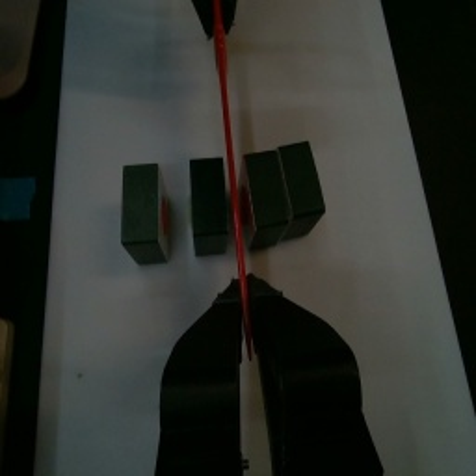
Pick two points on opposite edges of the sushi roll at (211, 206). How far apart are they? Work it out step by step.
True span ≈ 1.7 cm
Endpoints: (191, 207), (225, 206)
Apparent span = √((225 - 191)² + (207 - 206)²) = 34 px
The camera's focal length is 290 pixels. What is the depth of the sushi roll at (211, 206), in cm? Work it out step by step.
Distance = focal length · true span / apparent span = 290 · 1.7 / 34 = 14.5 cm
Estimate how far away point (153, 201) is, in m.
0.14
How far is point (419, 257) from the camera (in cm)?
18.1
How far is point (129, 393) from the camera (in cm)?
15.2
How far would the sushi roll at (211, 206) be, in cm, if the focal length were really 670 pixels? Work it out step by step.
Distance = focal length · true span / apparent span = 670 · 1.7 / 34 = 33.5 cm
